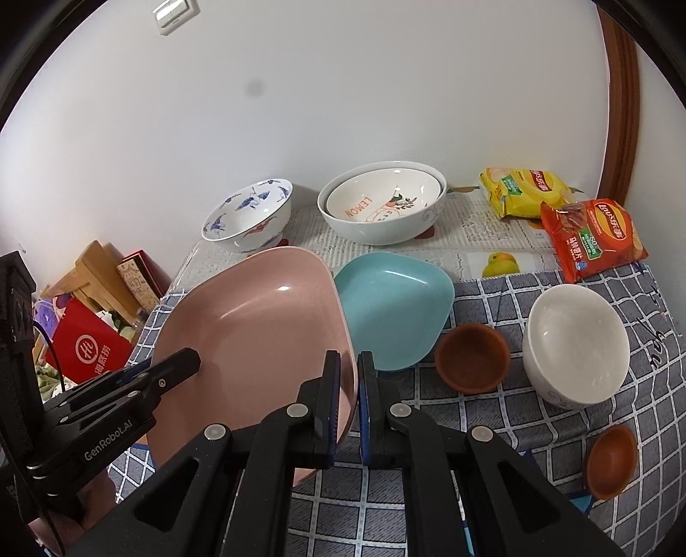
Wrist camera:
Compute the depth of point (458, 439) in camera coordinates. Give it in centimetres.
7

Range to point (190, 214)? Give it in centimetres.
55

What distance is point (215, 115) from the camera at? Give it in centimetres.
38

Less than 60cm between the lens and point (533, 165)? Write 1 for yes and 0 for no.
1

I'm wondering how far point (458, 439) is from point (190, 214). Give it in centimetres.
69

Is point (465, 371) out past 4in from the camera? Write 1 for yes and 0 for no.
1

